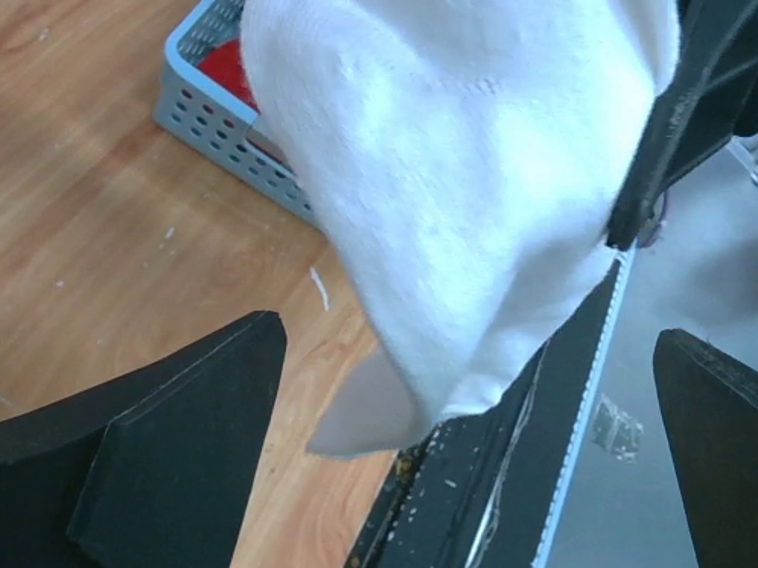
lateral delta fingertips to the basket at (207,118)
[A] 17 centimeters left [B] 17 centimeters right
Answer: A
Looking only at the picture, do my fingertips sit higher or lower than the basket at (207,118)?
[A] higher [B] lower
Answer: B
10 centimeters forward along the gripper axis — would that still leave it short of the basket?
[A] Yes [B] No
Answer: A
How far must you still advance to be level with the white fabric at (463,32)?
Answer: 1 centimeter
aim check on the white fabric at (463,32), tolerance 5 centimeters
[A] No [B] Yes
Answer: A
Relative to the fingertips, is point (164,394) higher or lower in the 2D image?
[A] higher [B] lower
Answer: B
